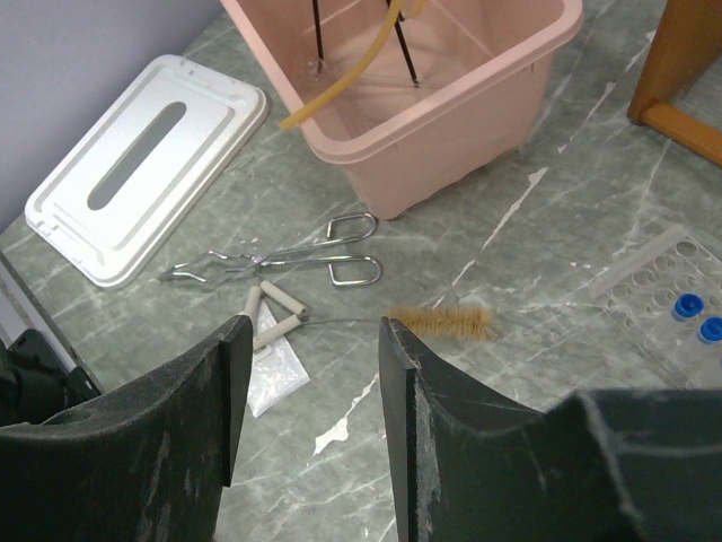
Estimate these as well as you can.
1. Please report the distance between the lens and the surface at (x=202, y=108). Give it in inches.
22.8
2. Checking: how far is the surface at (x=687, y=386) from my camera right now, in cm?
35.7
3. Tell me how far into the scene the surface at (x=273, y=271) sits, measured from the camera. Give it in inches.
19.0
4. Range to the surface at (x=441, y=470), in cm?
7.4
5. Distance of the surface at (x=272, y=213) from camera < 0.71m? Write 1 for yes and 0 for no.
1
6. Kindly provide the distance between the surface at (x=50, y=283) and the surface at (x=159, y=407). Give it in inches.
22.6
